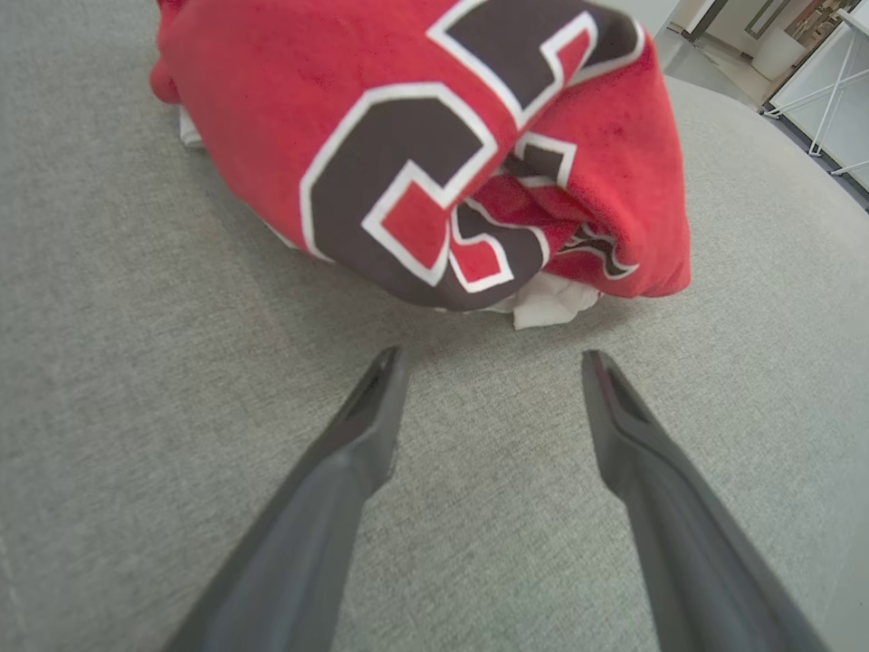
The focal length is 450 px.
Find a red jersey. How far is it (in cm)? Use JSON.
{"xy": [443, 154], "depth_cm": 9.9}
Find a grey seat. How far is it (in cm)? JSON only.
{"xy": [81, 362], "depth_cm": 12.5}
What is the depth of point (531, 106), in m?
0.103
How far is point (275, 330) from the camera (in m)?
0.143
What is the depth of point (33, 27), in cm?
18.6
